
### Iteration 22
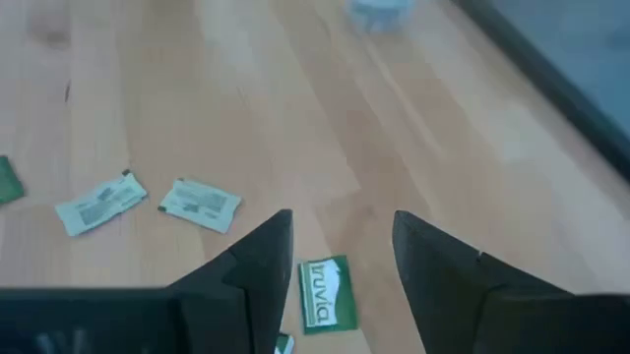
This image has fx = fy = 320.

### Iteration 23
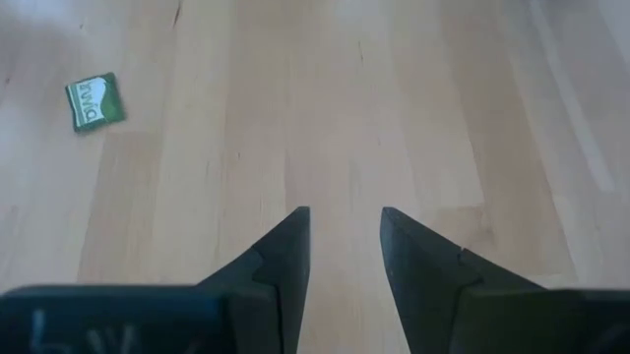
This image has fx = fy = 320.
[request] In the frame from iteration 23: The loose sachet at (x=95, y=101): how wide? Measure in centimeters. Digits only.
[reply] 3.8
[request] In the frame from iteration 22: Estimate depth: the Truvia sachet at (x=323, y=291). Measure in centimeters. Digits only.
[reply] 23.4
